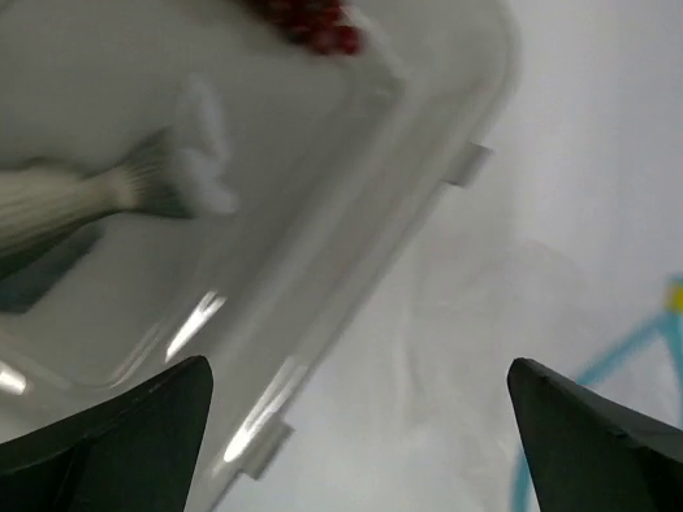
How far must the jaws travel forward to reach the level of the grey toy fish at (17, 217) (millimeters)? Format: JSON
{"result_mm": 128}

